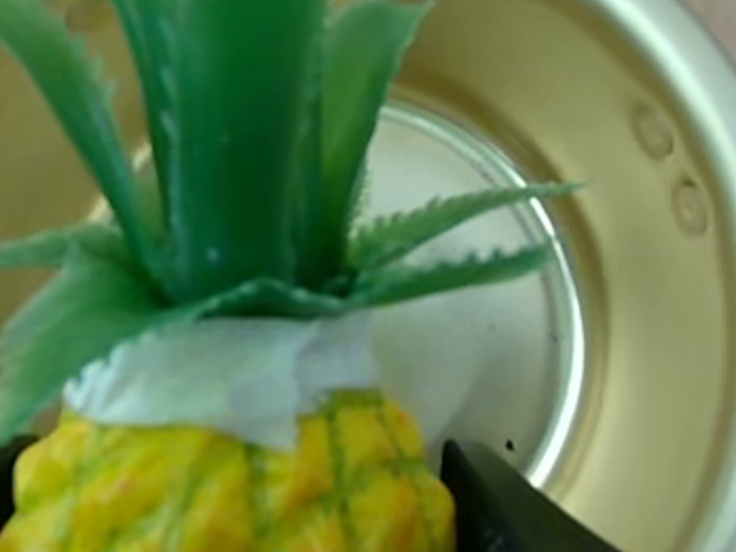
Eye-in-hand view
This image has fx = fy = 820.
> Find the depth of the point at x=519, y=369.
roughly 20 centimetres
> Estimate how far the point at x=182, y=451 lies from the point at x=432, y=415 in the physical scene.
roughly 12 centimetres
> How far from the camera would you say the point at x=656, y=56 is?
roughly 13 centimetres
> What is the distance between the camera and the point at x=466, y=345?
roughly 20 centimetres
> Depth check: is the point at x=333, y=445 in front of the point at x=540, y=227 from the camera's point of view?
yes
